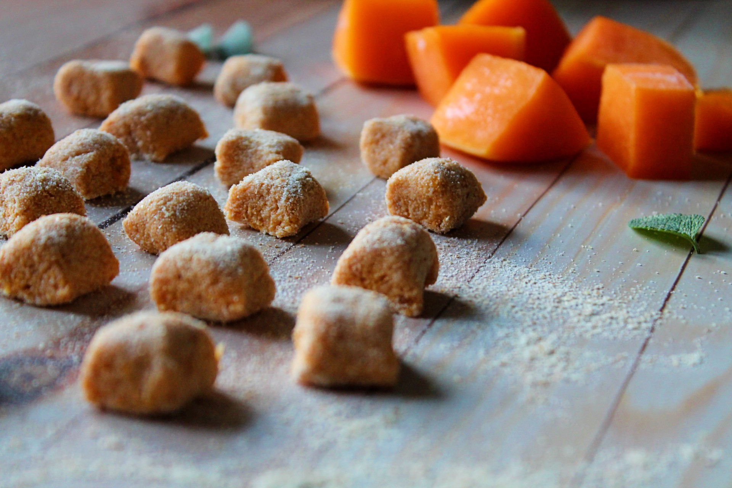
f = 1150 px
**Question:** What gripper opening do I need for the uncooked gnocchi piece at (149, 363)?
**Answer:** 28 mm.

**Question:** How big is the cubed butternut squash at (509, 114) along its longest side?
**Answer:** 43 mm.

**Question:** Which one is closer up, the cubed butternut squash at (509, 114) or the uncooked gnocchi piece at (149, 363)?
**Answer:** The uncooked gnocchi piece.

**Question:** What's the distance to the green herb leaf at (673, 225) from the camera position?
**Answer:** 296 mm.

